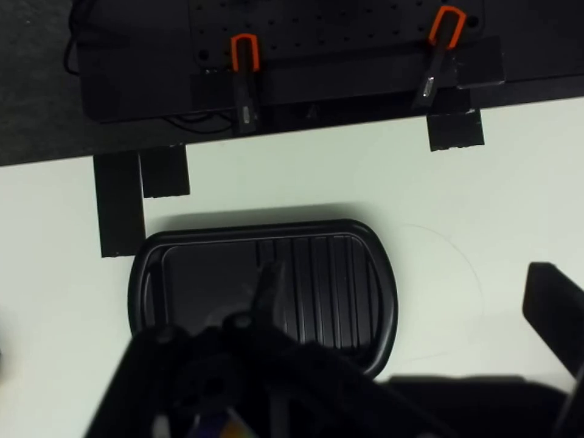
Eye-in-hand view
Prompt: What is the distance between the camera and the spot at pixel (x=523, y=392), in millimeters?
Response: About 90 mm

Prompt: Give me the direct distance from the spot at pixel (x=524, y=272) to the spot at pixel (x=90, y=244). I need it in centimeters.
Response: About 43.8 cm

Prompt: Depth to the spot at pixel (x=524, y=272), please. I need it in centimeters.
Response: About 41.1 cm

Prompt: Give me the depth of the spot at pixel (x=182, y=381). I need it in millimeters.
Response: About 102 mm

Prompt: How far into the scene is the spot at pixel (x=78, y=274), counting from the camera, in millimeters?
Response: About 487 mm

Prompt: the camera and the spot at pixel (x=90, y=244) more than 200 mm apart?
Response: Yep

